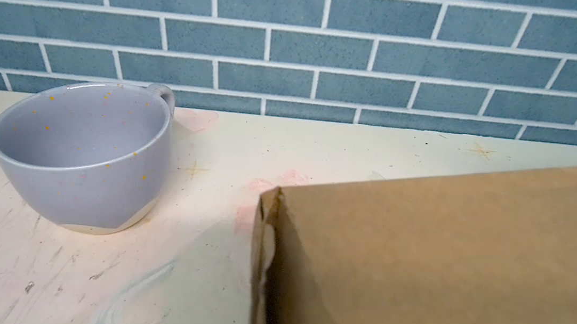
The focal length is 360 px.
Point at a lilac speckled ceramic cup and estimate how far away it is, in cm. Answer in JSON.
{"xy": [78, 142], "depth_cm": 32.6}
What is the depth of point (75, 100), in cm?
31.0
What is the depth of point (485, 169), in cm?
40.0
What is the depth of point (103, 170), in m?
0.236
